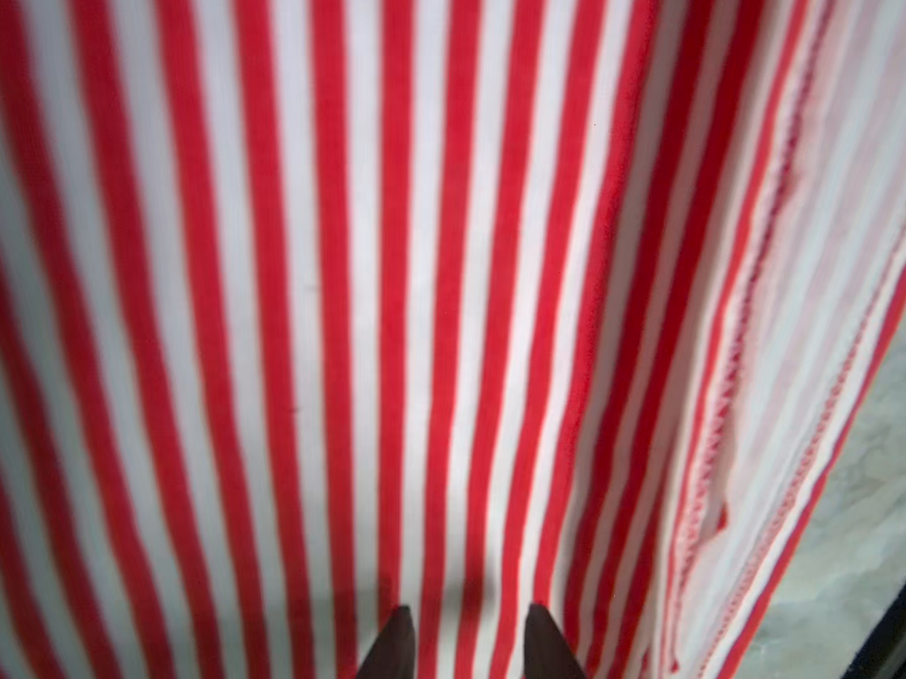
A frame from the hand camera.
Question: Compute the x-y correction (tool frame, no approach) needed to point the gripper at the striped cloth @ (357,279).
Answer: Slide 0.7 inches to the left and 2.5 inches up.

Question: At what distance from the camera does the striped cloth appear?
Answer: Its depth is about 3.1 inches.

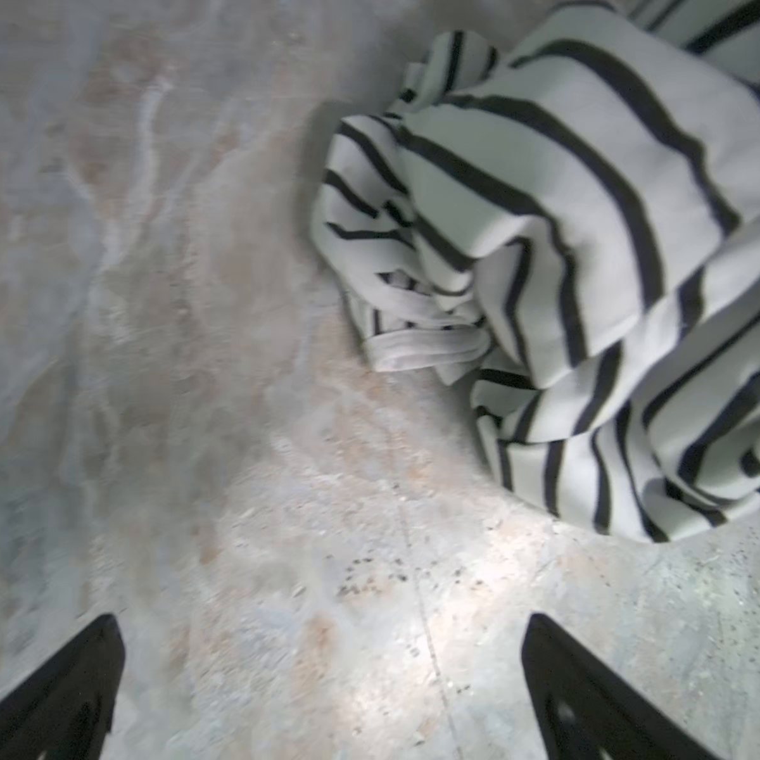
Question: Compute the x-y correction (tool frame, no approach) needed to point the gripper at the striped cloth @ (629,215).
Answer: Slide 2.8 inches to the right and 3.0 inches up.

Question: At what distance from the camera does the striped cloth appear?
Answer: Its depth is about 3.8 inches.

